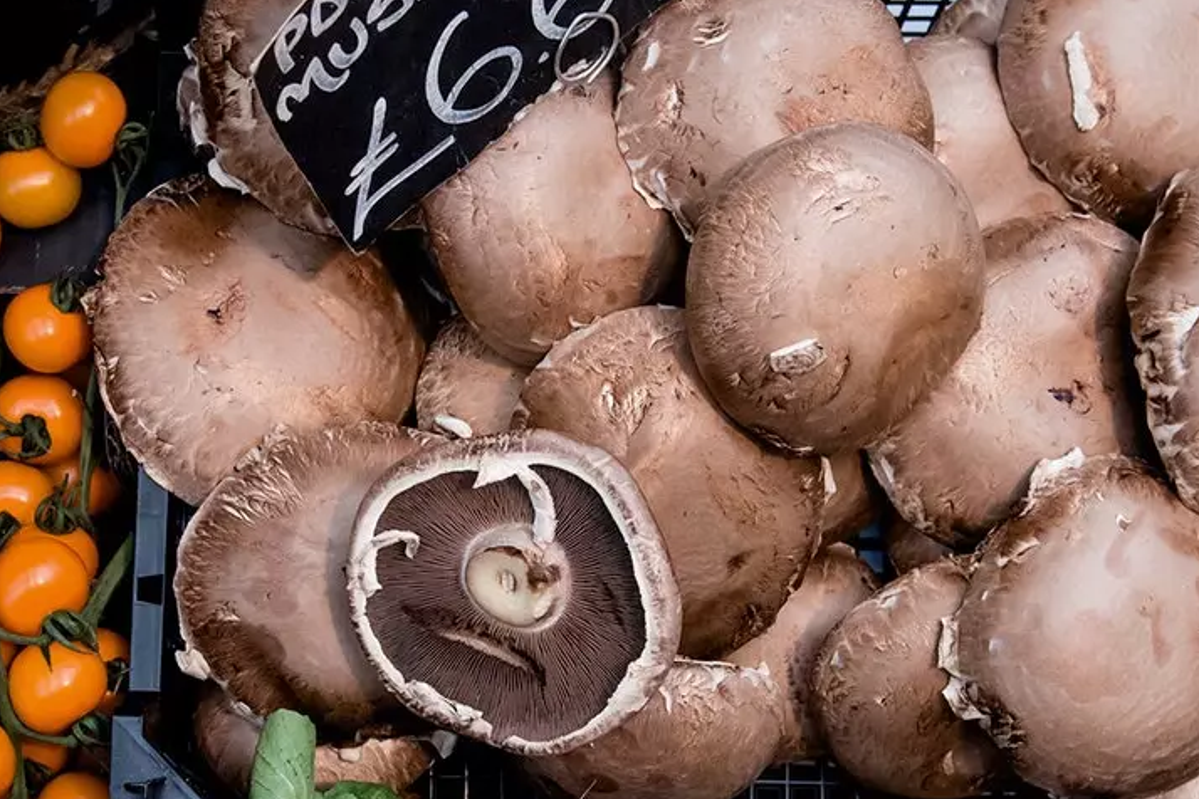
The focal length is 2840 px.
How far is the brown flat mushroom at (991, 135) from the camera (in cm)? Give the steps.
Edges: (930, 34), (1024, 218)
True size ≈ 6.4 cm
Apparent size = √((1024 - 930)² + (218 - 34)²) = 207 px
Depth = focal length · true size / apparent size = 2840 · 6.4 / 207 = 87.8 cm
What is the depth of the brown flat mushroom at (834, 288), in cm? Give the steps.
Edges: (828, 125), (828, 456)
True size ≈ 9.2 cm
Apparent size = 456 - 125 = 331 px
Depth = focal length · true size / apparent size = 2840 · 9.2 / 331 = 78.9 cm
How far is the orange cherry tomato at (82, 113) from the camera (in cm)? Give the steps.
Edges: (82, 69), (82, 169)
True size ≈ 3.3 cm
Apparent size = 169 - 69 = 100 px
Depth = focal length · true size / apparent size = 2840 · 3.3 / 100 = 93.7 cm
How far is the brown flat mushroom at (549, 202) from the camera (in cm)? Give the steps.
Edges: (443, 283), (632, 178)
True size ≈ 6.4 cm
Apparent size = √((632 - 443)² + (283 - 178)²) = 216 px
Depth = focal length · true size / apparent size = 2840 · 6.4 / 216 = 84.1 cm
